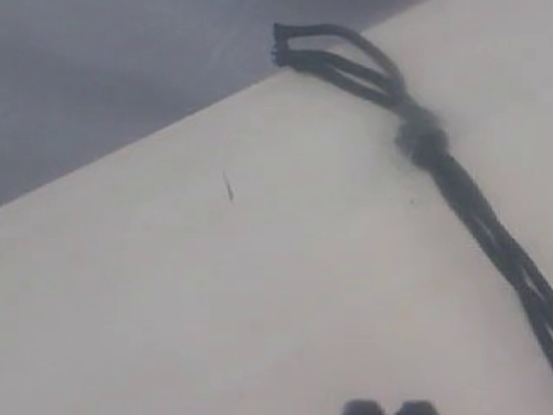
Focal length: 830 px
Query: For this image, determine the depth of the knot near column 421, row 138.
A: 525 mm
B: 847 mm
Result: A
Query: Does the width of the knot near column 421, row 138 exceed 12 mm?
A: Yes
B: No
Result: A
